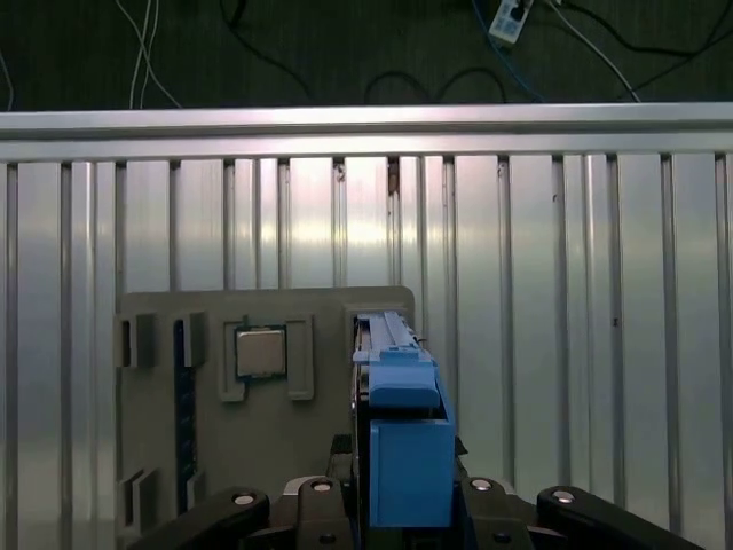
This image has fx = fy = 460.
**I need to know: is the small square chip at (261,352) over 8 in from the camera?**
yes

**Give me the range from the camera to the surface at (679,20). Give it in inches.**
~46.9 in

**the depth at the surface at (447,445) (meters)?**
~0.112 m

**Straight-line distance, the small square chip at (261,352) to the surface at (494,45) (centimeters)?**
~116.8 cm

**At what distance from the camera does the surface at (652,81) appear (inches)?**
~46.8 in

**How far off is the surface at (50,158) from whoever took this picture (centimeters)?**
~33.1 cm

